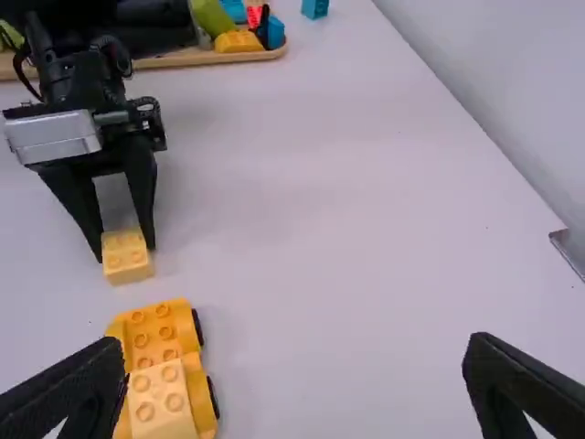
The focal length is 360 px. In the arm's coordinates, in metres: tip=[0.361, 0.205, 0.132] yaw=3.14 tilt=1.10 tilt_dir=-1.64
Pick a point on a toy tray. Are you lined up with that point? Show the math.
Toy tray: at (189, 57)
Spot straight below the gripper: (267, 434)
Offset right in the picture ≈ -0.113 m
Offset up in the picture ≈ 0.397 m
Picture right, in the arm's axes = (cos(yaw), sin(yaw)) = (cos(3.14), sin(3.14)) = (-1.000, 0.002)
Picture up, in the arm's axes = (-sin(yaw), cos(yaw)) = (-0.002, -1.000)
Move = offset right × picture right + offset up × picture up = -0.113 × (-1.000, 0.002) + 0.397 × (-0.002, -1.000) = (0.112, -0.397) m
New position = tip + move = (0.361, 0.205) + (0.112, -0.397) = (0.473, -0.192) m
Distance to move = √(0.112² + (-0.397)²) = 0.412 m
Lined up (within 0.02 m)? 0.412 ≥ 0.02, so no
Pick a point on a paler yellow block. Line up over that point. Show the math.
Paler yellow block: at (126, 261)
Spot straight below the gripper: (267, 434)
Offset right in the picture ≈ -0.111 m
Offset up in the picture ≈ 0.110 m
Picture right, in the arm's axes = (cos(yaw), sin(yaw)) = (cos(3.14), sin(3.14)) = (-1.000, 0.002)
Picture up, in the arm's axes = (-sin(yaw), cos(yaw)) = (-0.002, -1.000)
Move = offset right × picture right + offset up × picture up = -0.111 × (-1.000, 0.002) + 0.110 × (-0.002, -1.000) = (0.111, -0.110) m
New position = tip + move = (0.361, 0.205) + (0.111, -0.110) = (0.472, 0.095) m
Distance to move = √(0.111² + (-0.110)²) = 0.156 m
Lined up already (within 0.02 m)? 0.156 ≥ 0.02, so no
